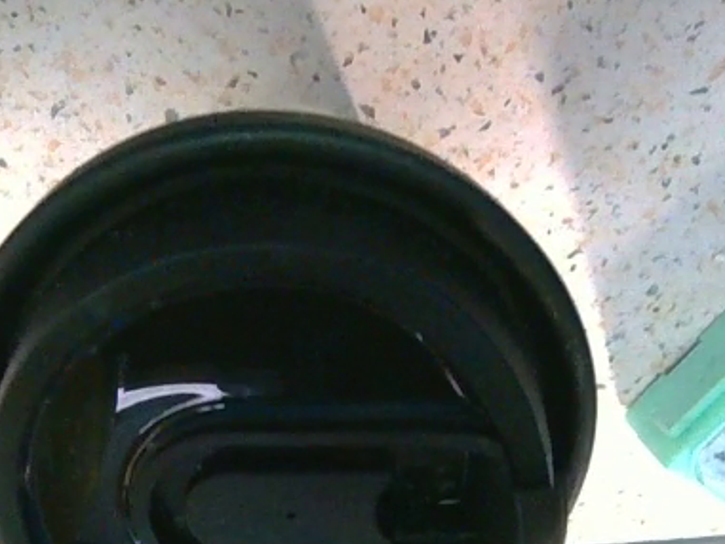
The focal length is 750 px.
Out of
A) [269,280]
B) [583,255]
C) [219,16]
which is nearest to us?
[269,280]

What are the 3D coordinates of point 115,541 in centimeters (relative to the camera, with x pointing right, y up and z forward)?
(-3.1, -3.4, 9.0)

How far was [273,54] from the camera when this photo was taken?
0.623 feet

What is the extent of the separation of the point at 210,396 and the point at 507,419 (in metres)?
0.034

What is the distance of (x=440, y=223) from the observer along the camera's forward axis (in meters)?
0.086

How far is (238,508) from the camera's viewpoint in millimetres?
86

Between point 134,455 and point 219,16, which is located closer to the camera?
point 134,455

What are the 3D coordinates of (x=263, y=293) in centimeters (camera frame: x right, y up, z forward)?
(-1.1, -0.2, 8.0)

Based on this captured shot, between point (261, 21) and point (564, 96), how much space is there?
79 millimetres

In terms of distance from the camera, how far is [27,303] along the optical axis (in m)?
0.087

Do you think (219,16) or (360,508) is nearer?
(360,508)

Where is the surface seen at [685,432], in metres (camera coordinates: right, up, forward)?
(0.091, -0.046, 0.212)

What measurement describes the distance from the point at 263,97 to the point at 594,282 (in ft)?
0.352

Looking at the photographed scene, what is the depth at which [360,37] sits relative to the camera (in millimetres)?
191

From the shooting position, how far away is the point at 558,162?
207mm

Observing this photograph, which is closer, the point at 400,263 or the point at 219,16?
the point at 400,263

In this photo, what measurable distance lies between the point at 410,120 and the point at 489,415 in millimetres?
128

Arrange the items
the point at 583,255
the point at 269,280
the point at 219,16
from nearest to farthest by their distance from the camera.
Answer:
the point at 269,280 < the point at 219,16 < the point at 583,255

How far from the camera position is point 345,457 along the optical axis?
86 millimetres

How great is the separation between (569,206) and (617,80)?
3.4cm

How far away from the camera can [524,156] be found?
0.206 metres

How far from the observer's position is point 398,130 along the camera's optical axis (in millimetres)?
200

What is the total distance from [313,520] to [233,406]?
1.8cm
